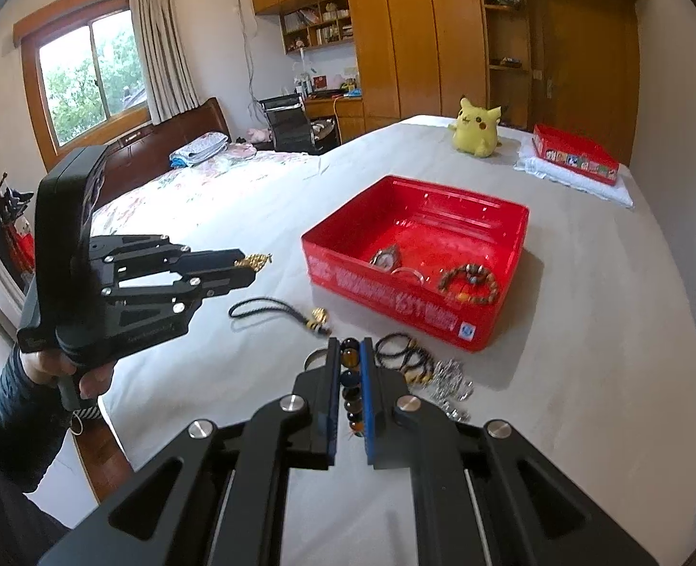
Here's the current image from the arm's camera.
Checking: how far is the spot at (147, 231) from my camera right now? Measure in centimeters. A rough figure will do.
Looks like 141 centimeters.
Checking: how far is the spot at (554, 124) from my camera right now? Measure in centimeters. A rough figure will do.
Looks like 181 centimeters.
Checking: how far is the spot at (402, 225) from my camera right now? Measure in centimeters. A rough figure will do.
Looks like 48 centimeters.
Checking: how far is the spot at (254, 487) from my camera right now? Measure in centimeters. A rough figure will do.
Looks like 5 centimeters.
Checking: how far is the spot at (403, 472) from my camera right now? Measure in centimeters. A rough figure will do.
Looks like 21 centimeters.
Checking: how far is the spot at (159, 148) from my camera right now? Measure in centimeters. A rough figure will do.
Looks like 196 centimeters.
